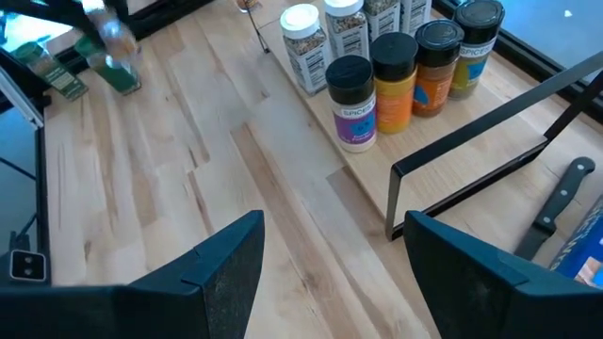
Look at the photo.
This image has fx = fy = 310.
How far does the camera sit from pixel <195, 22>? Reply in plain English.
It's roughly 65.2 centimeters from the lens.
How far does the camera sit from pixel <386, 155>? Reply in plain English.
It's roughly 35.9 centimeters from the lens.
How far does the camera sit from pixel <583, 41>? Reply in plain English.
It's roughly 137.0 centimeters from the lens.
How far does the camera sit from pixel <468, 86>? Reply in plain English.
It's roughly 35.0 centimeters from the lens.
